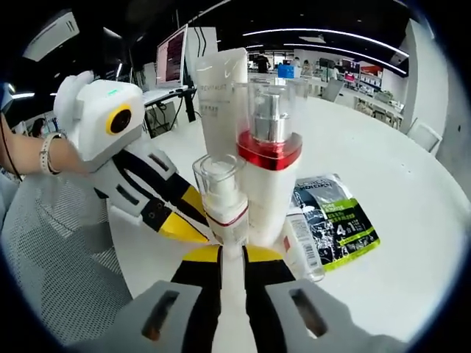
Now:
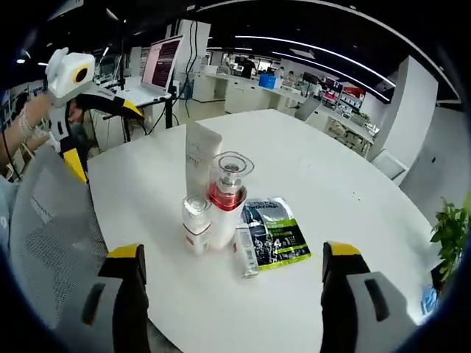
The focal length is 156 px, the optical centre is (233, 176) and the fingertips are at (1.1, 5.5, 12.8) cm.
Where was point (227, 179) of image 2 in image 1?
[264, 109]
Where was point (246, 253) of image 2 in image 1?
[304, 250]
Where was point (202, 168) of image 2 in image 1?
[224, 114]
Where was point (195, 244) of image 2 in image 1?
[226, 243]
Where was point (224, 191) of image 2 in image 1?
[263, 135]
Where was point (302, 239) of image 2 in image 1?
[367, 222]
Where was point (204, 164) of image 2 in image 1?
[226, 106]
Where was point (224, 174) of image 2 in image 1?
[259, 99]
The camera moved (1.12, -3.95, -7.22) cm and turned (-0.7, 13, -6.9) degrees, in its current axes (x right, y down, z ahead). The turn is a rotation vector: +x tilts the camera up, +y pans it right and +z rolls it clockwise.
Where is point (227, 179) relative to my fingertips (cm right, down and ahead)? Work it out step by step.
Match in image 1: (264, 109)
Lens distortion: small
With the camera's turn undone = (264, 109) rotated by (0.7, -13, 6.9) degrees = (236, 110)
Shift in y = 110 - 179 = -69 px
Pixels from centre = 110 - 176 = -66 px
Depth = (focal length * move down - pixels from centre * move ahead) / shift = (156 * (-3.95) - (-66) * (-7.22)) / (-69) = (-616.2 - 476.52) / (-69) = -1092.72 / (-69) = 15.8 cm
Right of the camera = (x - centre x) * depth / focal length = (227 - 233) * 15.8 / 156 = -0.6 cm
Down from the camera = (y - centre y) * depth / focal length = (179 - 176) * 15.8 / 156 = 0.3 cm
Offset = (right, down, depth) - fingertips = (-0.6, 0.3, 15.8) - (1.1, 5.5, 12.8) = (-1.7, -5.2, 3.0) cm
Would the fingertips close on that exact spot? no
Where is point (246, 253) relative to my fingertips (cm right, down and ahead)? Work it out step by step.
Match in image 1: (304, 250)
Lens distortion: too large to triangulate
Estimated depth: about 21.3 cm
Right of the camera: about 1.8 cm
Down from the camera: about 11.7 cm
Offset = (right, down, depth) - fingertips = (1.8, 11.7, 21.3) - (1.1, 5.5, 12.8) = (0.7, 6.2, 8.5) cm
Would the fingertips close on that exact spot? no
